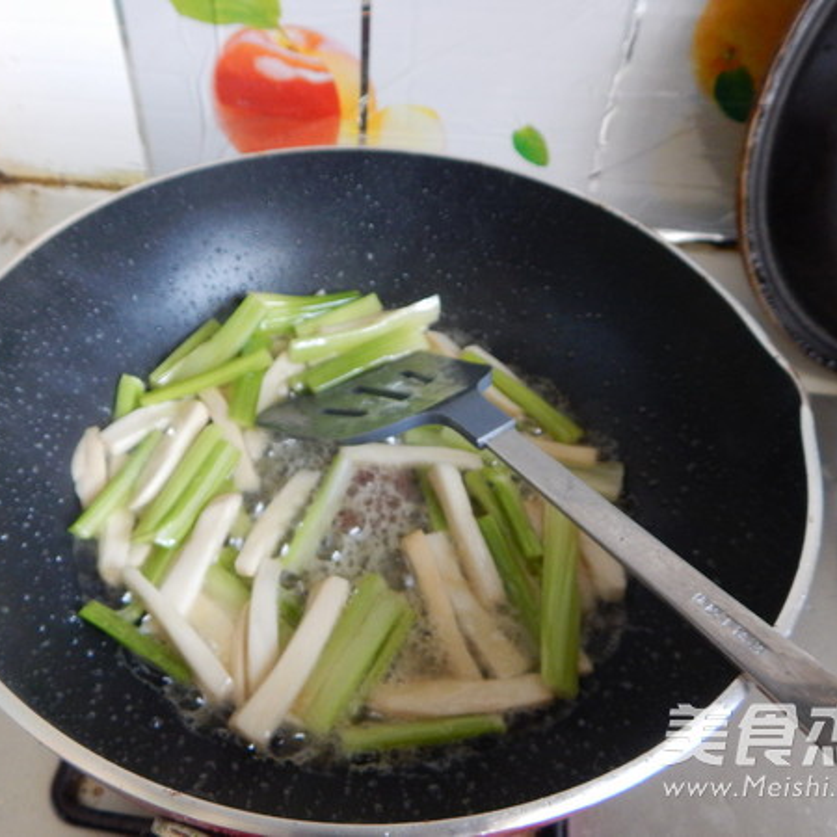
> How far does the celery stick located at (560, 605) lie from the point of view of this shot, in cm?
The camera is 32.9 cm from the celery stick located at (560, 605).
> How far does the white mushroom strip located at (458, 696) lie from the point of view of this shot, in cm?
The camera is 31.0 cm from the white mushroom strip located at (458, 696).
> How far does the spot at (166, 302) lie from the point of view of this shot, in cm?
The camera is 40.5 cm from the spot at (166, 302).
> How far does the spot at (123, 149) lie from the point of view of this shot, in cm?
The camera is 45.0 cm from the spot at (123, 149).
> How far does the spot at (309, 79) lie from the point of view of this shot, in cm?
The camera is 40.7 cm from the spot at (309, 79).
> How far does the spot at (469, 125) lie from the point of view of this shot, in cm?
The camera is 41.4 cm from the spot at (469, 125).
